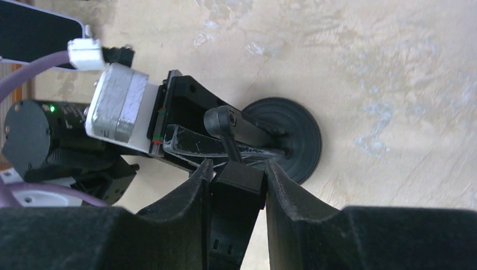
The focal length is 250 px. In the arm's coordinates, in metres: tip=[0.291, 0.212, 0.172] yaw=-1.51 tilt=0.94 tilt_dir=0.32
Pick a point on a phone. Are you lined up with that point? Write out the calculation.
Phone: at (37, 30)
Where the gripper would land if it went straight down: (240, 163)
Offset right in the picture ≈ -0.314 m
Offset up in the picture ≈ 0.161 m
Picture right, in the arm's axes = (cos(yaw), sin(yaw)) = (cos(-1.51), sin(-1.51)) = (0.061, -0.998)
Picture up, in the arm's axes = (-sin(yaw), cos(yaw)) = (0.998, 0.061)
Move = offset right × picture right + offset up × picture up = -0.314 × (0.061, -0.998) + 0.161 × (0.998, 0.061) = (0.142, 0.323) m
Target = tip + move = (0.291, 0.212) + (0.142, 0.323) = (0.433, 0.535) m
Distance to move = √(0.142² + 0.323²) = 0.353 m
Lined up (within 0.02 m)? 0.353 ≥ 0.02, so no
